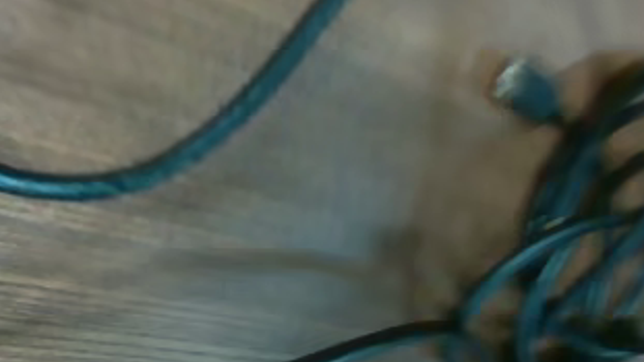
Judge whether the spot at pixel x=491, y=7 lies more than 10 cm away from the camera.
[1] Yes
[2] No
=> 1
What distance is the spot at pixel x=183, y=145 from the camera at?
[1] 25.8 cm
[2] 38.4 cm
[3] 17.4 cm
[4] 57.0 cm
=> 3
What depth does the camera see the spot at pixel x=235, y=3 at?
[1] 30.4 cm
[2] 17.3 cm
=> 2
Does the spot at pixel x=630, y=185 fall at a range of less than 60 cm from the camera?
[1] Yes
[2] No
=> 1
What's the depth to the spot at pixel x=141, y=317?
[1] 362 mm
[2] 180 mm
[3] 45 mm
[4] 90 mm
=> 2
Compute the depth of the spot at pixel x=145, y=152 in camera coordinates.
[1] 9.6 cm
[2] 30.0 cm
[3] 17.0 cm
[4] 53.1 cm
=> 3
